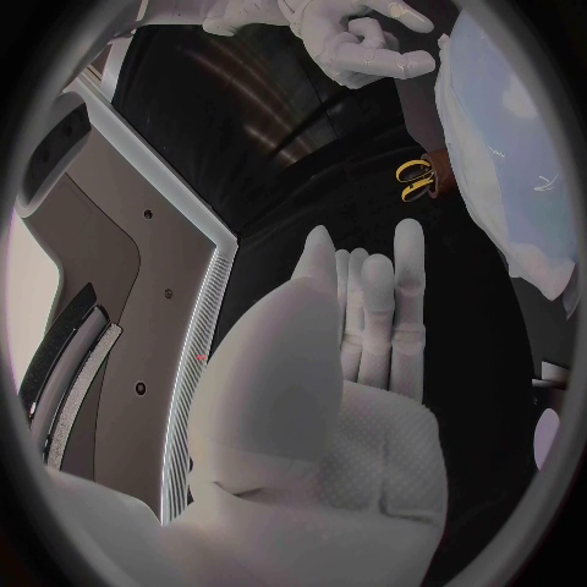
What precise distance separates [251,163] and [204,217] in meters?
0.623

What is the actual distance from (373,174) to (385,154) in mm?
140

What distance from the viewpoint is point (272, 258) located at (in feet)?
3.981

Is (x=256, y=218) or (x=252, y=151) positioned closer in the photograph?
(x=252, y=151)

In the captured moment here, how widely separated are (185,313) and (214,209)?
864mm

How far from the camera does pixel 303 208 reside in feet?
3.799

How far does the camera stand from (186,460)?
89.8 centimetres

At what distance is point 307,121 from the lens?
86.3 centimetres

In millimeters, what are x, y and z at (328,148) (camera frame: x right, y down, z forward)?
(230, -827, 991)

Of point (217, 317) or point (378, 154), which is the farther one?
point (217, 317)

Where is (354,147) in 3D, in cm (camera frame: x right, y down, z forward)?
(40.8, -82.4, 94.7)

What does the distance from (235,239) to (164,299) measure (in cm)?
87.8

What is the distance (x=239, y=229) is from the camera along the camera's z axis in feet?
5.450

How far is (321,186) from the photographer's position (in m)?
1.115

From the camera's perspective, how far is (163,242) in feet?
3.407

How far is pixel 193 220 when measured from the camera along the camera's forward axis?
50.19 inches

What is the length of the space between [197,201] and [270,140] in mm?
836

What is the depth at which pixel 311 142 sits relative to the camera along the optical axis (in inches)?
38.21

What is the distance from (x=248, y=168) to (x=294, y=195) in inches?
16.17

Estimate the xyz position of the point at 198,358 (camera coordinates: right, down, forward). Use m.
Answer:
(-0.814, 0.436, 1.209)

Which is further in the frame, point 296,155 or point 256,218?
point 256,218
